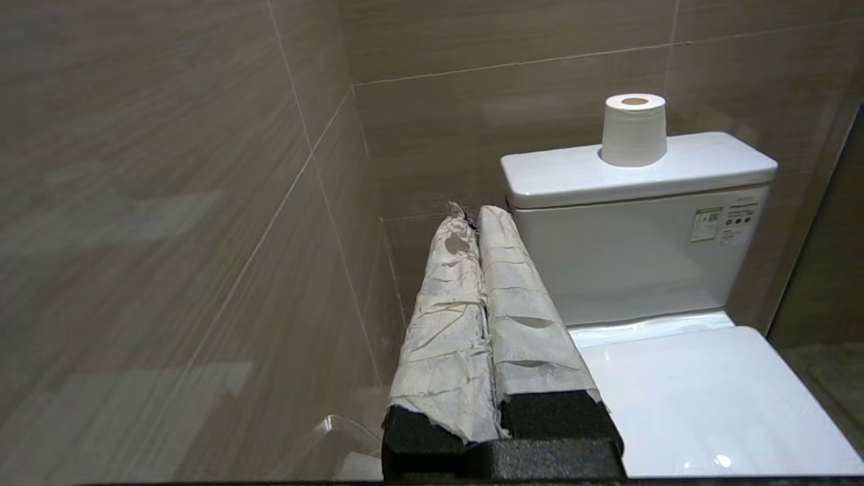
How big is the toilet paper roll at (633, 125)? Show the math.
Real size ≈ 12.0 cm
Edge pixels: (633, 94), (633, 166)
Size in the image = 166 − 94 = 72 px
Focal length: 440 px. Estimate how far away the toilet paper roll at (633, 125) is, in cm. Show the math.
Depth = focal length × real size / size in the image = 440 × 12.0 / 72 = 73.3 cm
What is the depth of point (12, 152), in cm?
17.3
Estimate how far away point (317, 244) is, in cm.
53.4
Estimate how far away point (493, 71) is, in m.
0.83
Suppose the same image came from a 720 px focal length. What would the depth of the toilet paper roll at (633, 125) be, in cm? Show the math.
Depth = focal length × real size / size in the image = 720 × 12.0 / 72 = 120.0 cm
